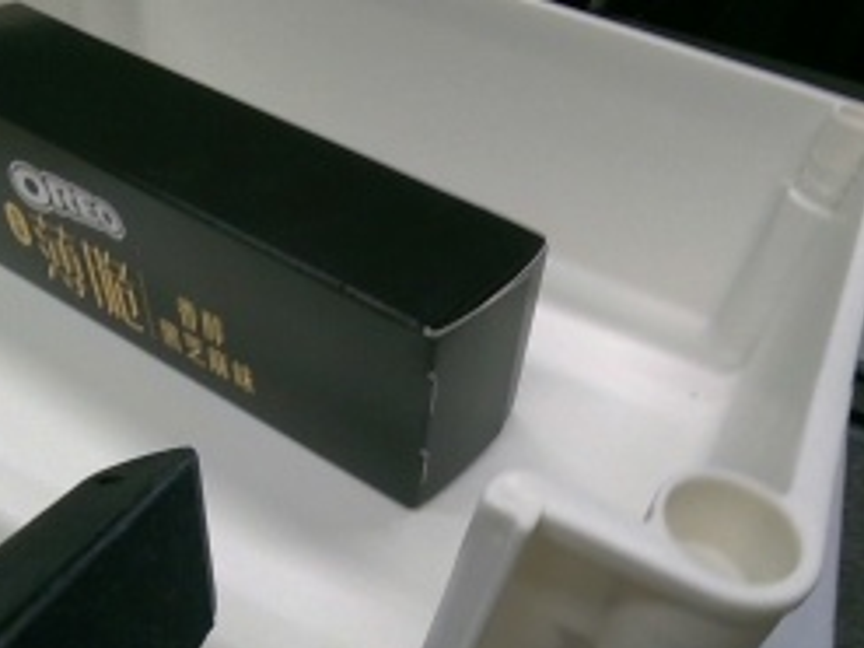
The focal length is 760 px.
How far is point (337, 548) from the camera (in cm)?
17.3
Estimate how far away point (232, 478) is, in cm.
18.3
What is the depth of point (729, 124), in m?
0.23
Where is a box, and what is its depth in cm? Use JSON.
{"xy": [187, 246], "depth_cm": 16.8}
